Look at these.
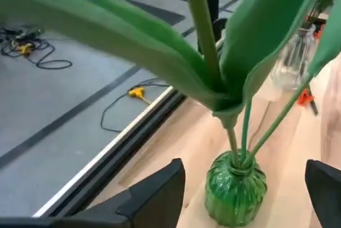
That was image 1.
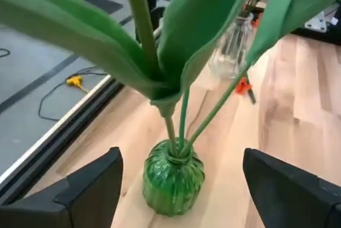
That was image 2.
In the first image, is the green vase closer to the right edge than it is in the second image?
Yes

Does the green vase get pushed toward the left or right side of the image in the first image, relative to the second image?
Right

